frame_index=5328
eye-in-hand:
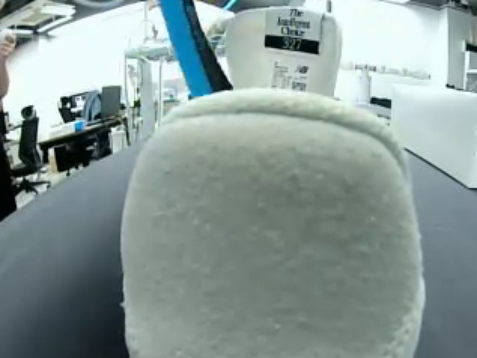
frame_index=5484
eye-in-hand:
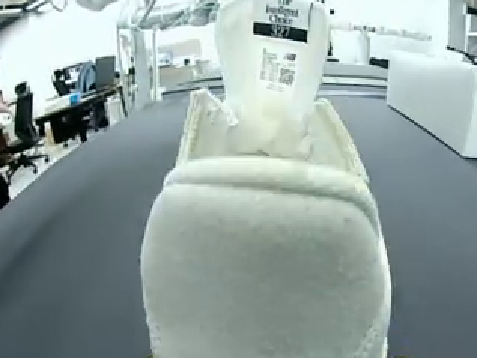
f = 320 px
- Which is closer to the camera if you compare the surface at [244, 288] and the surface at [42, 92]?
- the surface at [244, 288]
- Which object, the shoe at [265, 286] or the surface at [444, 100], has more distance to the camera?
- the surface at [444, 100]
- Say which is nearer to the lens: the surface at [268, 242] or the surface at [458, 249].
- the surface at [268, 242]
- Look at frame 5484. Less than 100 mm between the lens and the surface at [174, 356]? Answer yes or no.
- yes
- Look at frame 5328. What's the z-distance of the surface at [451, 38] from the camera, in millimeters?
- roughly 3830 mm
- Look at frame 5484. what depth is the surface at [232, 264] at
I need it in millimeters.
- roughly 65 mm
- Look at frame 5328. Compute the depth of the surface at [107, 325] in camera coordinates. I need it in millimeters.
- roughly 167 mm
